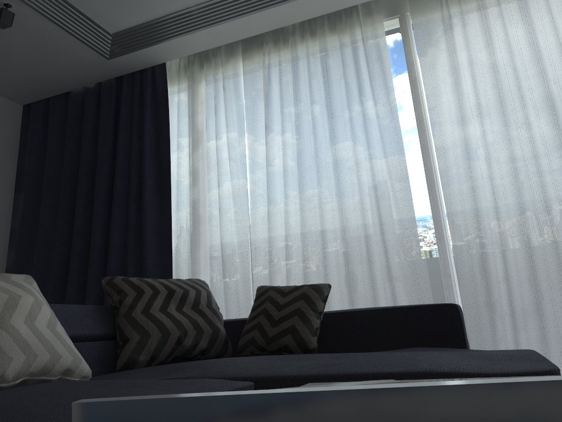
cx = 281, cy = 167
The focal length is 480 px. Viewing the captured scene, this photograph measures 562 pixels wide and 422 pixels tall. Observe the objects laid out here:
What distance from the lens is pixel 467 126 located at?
2875 millimetres

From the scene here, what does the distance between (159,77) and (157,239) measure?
4.36 feet

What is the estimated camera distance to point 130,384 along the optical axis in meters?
1.33

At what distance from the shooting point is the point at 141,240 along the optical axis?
3641mm

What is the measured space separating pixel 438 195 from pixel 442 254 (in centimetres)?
36

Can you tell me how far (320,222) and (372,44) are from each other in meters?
1.29

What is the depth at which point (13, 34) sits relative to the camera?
345 centimetres

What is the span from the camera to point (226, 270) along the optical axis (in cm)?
329

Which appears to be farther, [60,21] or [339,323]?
[60,21]

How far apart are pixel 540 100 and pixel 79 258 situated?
3369 millimetres

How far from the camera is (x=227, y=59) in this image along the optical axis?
384 centimetres

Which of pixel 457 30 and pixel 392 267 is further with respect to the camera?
pixel 457 30

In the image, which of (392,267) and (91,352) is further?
(392,267)

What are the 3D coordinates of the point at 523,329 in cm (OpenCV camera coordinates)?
(128, 85, 255)

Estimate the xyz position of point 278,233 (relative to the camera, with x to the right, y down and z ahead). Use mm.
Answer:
(-17, 441, 3263)

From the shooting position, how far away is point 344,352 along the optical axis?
7.39ft

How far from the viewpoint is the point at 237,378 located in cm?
155

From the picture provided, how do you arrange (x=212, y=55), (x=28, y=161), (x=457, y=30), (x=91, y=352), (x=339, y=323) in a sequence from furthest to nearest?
(x=28, y=161) > (x=212, y=55) > (x=457, y=30) > (x=339, y=323) > (x=91, y=352)

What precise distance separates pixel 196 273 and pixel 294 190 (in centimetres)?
90

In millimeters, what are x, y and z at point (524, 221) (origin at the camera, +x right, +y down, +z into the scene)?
(1320, 290, 2630)

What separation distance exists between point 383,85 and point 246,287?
5.34 ft

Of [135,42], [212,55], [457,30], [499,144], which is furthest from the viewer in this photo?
[212,55]

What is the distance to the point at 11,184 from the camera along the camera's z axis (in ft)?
13.8
